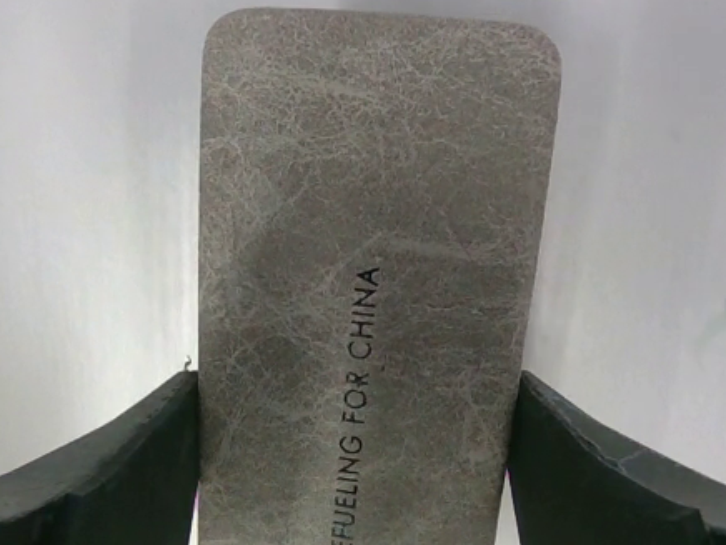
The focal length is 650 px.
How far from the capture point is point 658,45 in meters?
0.178

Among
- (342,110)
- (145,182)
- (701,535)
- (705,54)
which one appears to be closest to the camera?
(701,535)

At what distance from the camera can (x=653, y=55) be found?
0.586 feet

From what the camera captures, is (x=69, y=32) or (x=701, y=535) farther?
(x=69, y=32)

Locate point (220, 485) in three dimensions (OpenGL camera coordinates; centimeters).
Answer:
(-3.0, -4.6, -13.6)

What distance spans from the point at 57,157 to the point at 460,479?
0.155 meters

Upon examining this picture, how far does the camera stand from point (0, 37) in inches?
7.70

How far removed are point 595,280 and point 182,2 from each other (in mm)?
144

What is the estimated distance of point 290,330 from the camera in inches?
4.99

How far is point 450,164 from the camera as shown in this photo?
117 millimetres

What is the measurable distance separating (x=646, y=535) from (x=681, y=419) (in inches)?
5.74

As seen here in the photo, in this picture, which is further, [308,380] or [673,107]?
[673,107]

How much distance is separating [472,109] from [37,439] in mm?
192

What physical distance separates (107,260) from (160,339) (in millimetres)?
30

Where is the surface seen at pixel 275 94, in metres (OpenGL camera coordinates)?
(-0.016, 0.032, -0.118)

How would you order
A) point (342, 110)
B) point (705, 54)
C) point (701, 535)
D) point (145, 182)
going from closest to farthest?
point (701, 535)
point (342, 110)
point (705, 54)
point (145, 182)

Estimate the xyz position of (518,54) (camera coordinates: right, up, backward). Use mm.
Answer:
(26, 37, -112)

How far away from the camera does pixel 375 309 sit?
0.124 metres

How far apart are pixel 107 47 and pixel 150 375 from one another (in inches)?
4.02

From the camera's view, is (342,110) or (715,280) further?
(715,280)

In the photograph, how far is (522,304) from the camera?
121 mm

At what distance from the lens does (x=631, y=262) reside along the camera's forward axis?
0.190m

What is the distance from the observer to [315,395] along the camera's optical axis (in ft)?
0.423
